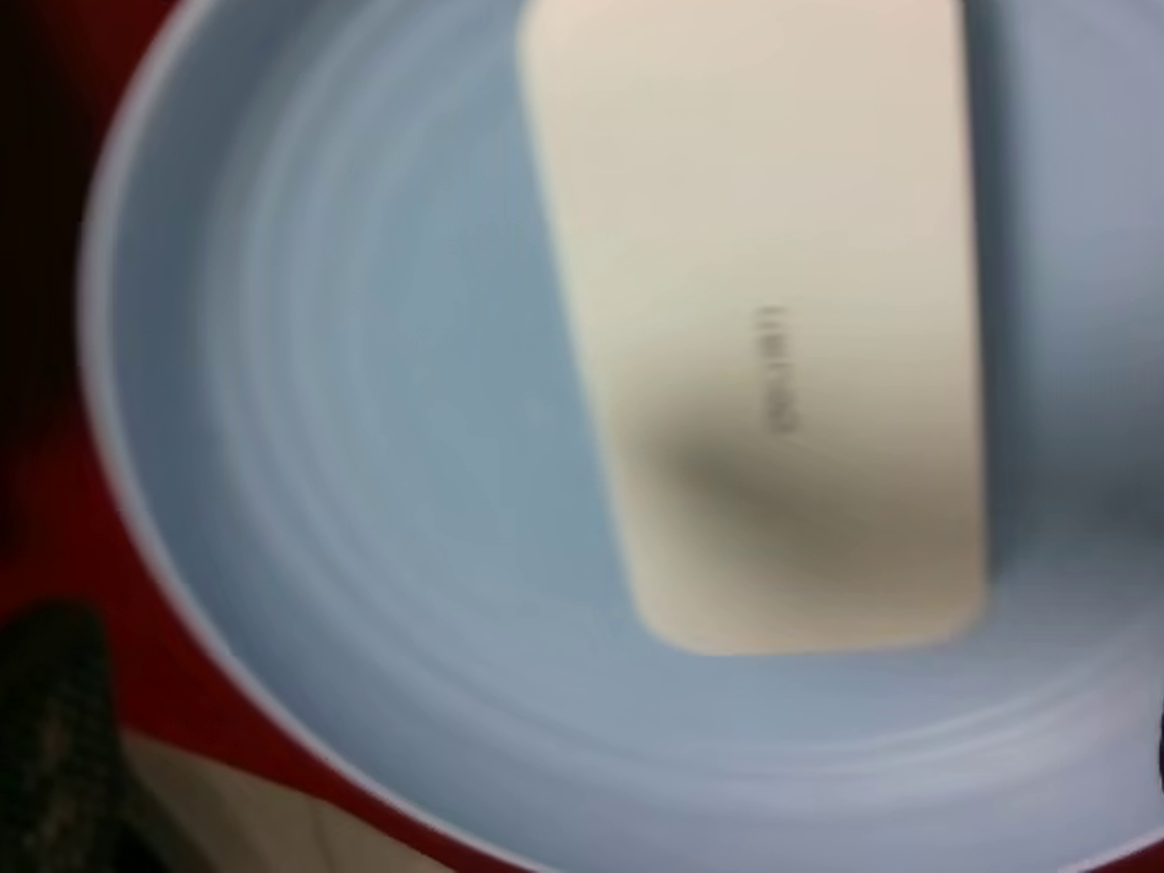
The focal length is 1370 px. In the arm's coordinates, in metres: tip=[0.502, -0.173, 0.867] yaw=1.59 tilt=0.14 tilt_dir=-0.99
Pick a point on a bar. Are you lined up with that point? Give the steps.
Bar: at (767, 277)
Going straight down, the gripper lands at: (664, 242)
Offset right in the image ≈ 0.016 m
Offset up in the image ≈ -0.005 m
Image right, in the arm's axes = (cos(yaw), sin(yaw)) = (cos(1.59), sin(1.59)) = (-0.019, 1.000)
Image up, in the arm's axes = (-sin(yaw), cos(yaw)) = (-1.000, -0.019)
Move = offset right × image right + offset up × image up = 0.016 × (-0.019, 1.000) + (-0.005) × (-1.000, -0.019) = (0.005, 0.016) m
Target = tip + move = (0.502, -0.173) + (0.005, 0.016) = (0.507, -0.157) m
Length of the move = √(0.005² + 0.016²) = 0.017 m
Lined up (within 0.02 m)? 0.017 < 0.02, so yes
